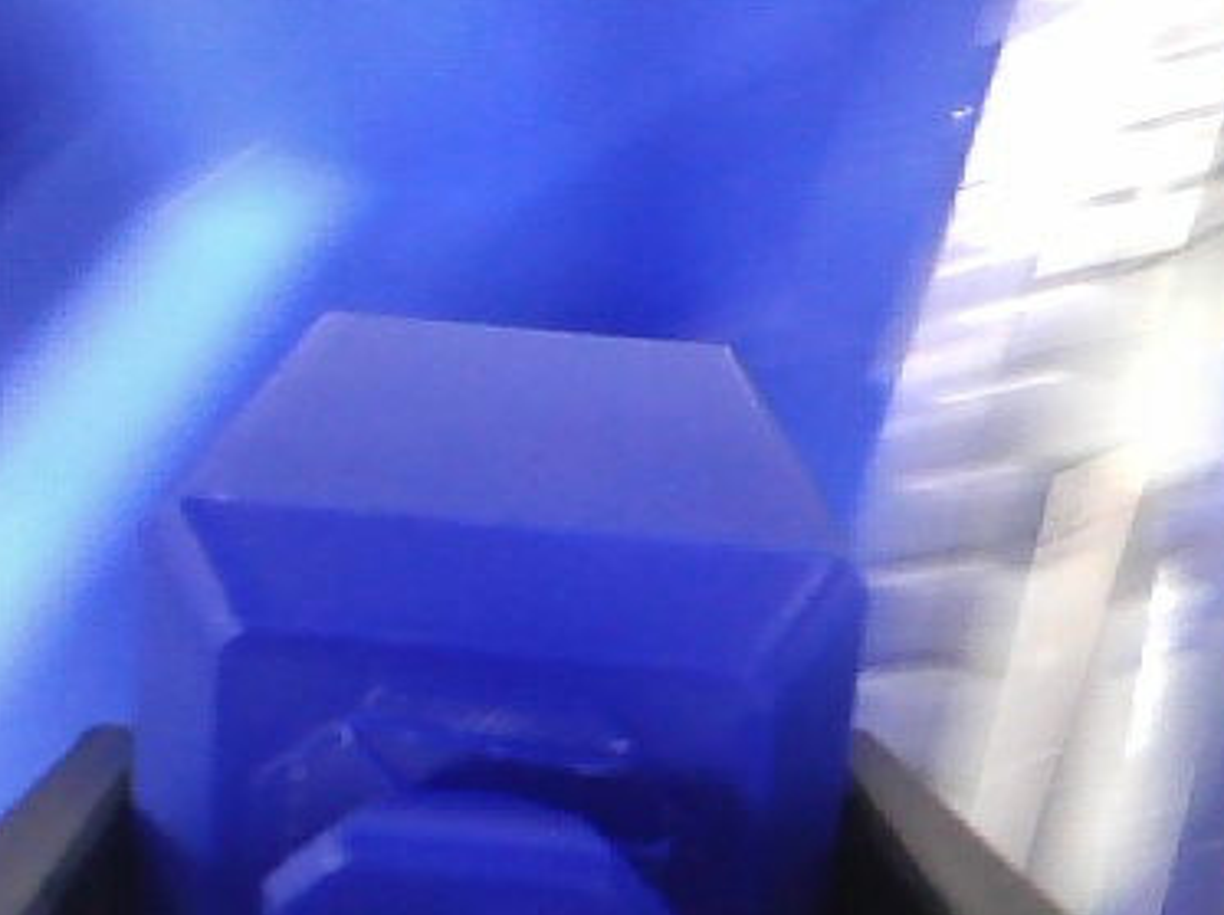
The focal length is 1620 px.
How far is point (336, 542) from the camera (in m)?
0.103
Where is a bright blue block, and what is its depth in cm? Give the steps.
Position in the image: (526, 569)
Endpoints: (146, 734), (836, 792)
Size in the image = sqrt((836 - 146)^2 + (792 - 734)^2) = 692 px
Real size ≈ 4.5 cm
Distance from the camera = focal length * real size / size in the image = 1620 * 4.5 / 692 = 10.5 cm
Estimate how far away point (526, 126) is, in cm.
46.2
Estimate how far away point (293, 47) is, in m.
0.481
